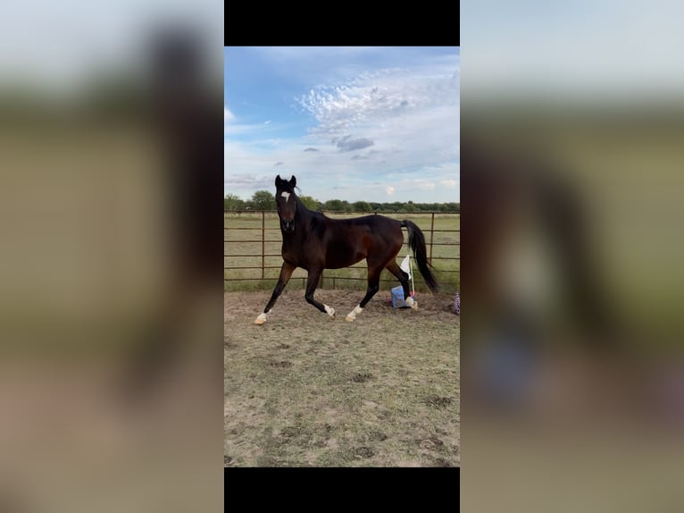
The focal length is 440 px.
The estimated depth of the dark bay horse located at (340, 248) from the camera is 496 centimetres.
